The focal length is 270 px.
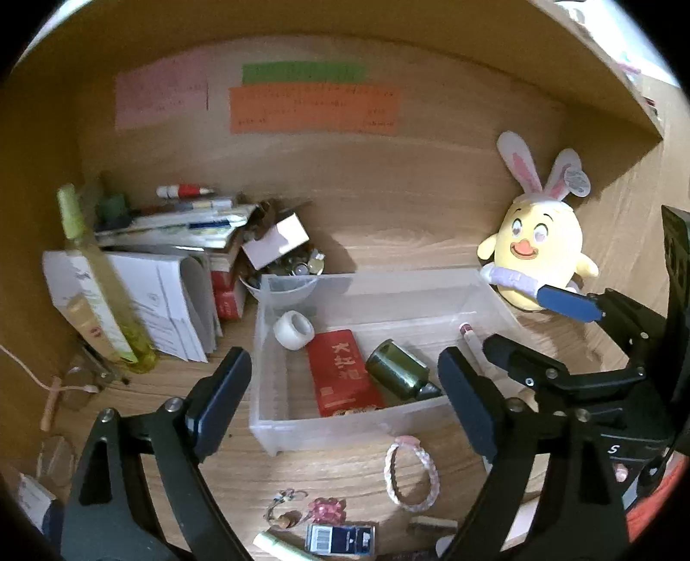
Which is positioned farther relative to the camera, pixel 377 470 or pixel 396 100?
pixel 396 100

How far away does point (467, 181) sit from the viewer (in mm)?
356

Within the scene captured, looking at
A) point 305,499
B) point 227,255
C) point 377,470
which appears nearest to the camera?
point 305,499

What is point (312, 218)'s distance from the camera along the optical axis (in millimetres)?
356

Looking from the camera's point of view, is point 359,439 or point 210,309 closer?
point 359,439

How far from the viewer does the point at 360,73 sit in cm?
25.0

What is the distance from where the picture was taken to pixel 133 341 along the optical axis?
21.3 cm

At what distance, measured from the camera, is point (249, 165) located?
0.30m

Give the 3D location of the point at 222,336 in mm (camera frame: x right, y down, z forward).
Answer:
(-148, 70, 293)

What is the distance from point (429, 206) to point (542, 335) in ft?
0.88

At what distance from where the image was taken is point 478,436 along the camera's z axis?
67 millimetres

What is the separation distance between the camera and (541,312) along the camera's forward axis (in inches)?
14.09

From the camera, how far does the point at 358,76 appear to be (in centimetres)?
25.2

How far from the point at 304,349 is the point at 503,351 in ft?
0.70

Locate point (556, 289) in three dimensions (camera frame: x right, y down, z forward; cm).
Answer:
(16.4, 0.8, 15.7)

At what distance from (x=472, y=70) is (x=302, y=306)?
1.289 ft

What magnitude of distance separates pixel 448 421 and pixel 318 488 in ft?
0.44
